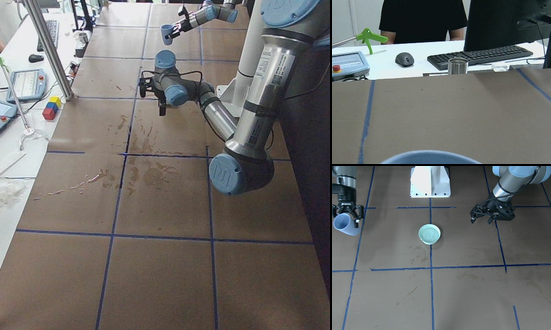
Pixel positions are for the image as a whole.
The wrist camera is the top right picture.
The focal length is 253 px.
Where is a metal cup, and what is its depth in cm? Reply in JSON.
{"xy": [458, 65], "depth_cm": 71.8}
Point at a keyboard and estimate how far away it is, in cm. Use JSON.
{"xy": [480, 57], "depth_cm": 104.5}
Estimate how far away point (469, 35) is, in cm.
71.4
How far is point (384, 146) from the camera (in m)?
0.434
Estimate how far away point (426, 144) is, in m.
0.434
